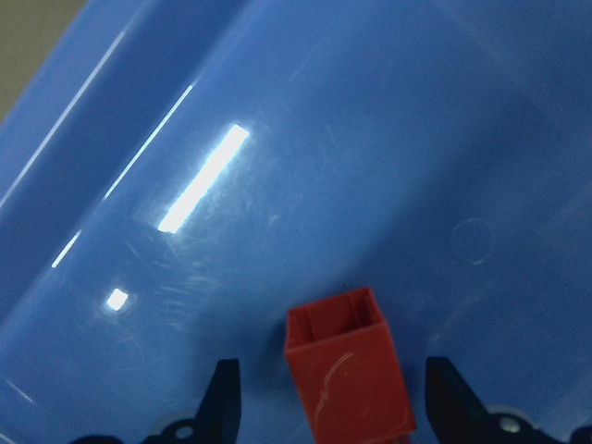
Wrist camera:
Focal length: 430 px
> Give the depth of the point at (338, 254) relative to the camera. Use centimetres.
Its depth is about 15.4 centimetres.
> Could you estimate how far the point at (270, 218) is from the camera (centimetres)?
I'd say 15.1 centimetres.
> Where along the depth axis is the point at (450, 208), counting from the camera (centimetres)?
15.0 centimetres from the camera.
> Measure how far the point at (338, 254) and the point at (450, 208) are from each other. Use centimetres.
It comes to 4.2 centimetres.
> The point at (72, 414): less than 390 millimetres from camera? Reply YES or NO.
YES
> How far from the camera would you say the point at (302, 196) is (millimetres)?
150 millimetres or so.
